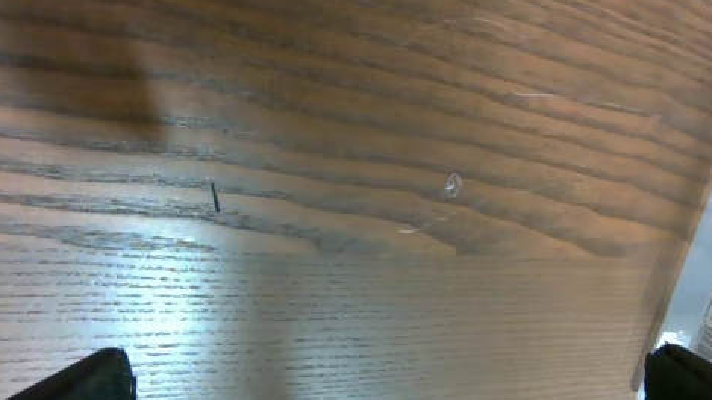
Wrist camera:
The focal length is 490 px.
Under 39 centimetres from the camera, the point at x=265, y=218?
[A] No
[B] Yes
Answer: B
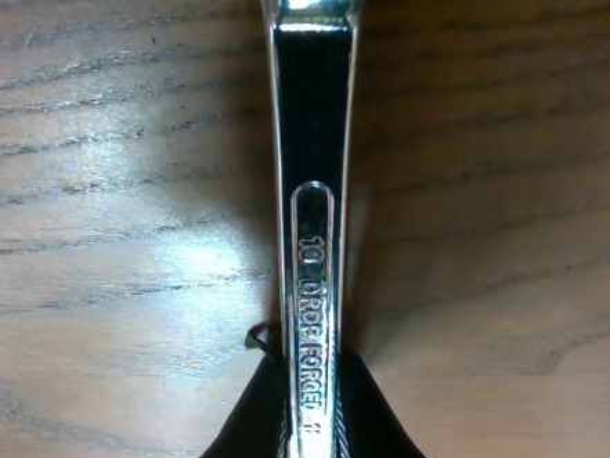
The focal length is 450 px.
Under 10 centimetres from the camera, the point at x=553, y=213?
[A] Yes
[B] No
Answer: A
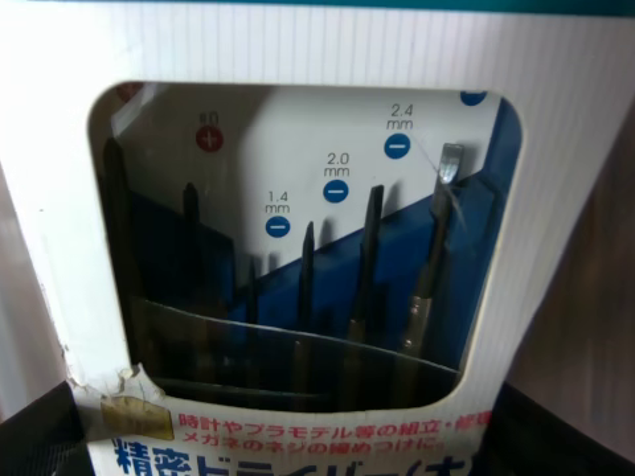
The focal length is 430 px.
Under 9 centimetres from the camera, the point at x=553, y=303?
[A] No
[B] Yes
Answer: A
